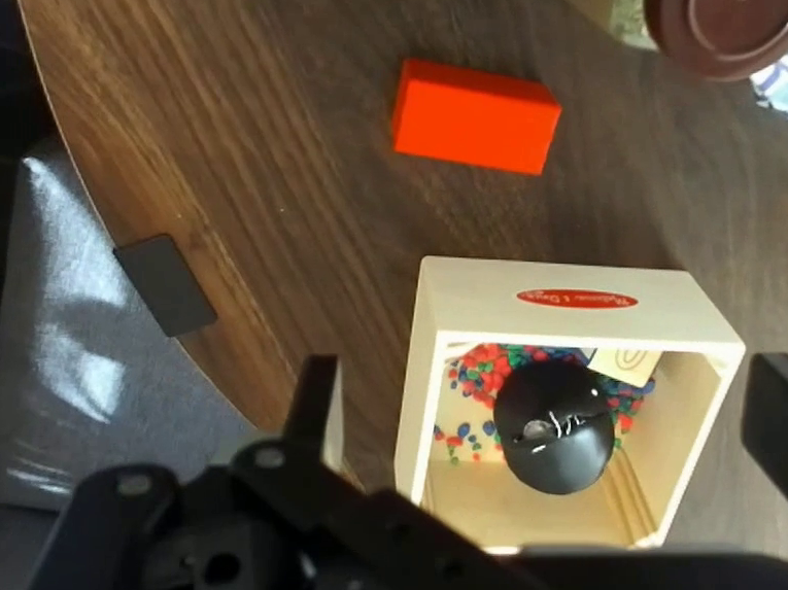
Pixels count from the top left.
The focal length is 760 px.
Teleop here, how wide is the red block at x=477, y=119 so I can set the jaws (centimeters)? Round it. It's about 4 centimeters across.
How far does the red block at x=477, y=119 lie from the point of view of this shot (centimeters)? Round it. I'd estimate 28 centimeters.
